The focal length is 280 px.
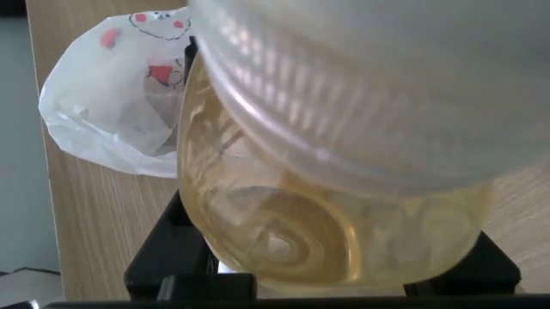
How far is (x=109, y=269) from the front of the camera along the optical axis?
26.9 centimetres

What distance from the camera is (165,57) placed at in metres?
0.38

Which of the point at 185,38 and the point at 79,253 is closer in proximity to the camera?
the point at 79,253

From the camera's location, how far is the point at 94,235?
0.28 m

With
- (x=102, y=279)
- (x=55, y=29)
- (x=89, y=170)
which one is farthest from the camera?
(x=55, y=29)

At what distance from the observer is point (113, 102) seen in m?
0.36

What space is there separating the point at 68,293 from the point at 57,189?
0.369 feet

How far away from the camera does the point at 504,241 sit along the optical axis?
33.8cm

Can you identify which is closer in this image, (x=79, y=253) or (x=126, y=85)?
(x=79, y=253)

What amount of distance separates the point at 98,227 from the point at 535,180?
18.68 inches

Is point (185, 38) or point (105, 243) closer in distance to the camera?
point (105, 243)

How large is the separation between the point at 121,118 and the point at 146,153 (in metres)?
0.10

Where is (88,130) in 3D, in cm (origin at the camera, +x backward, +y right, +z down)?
(-27.9, -18.5, -2.3)

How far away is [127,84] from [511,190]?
19.53 inches

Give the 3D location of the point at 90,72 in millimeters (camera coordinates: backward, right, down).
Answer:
(-329, -217, -95)

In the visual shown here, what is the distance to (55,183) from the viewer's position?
305mm

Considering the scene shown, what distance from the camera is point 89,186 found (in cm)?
31.3

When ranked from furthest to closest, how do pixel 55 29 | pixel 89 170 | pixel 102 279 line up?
pixel 55 29 > pixel 89 170 > pixel 102 279

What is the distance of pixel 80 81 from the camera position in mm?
318

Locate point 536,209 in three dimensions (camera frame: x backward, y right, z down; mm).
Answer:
(-311, 291, 63)

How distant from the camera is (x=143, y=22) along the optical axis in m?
0.33

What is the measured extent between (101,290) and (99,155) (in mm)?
142
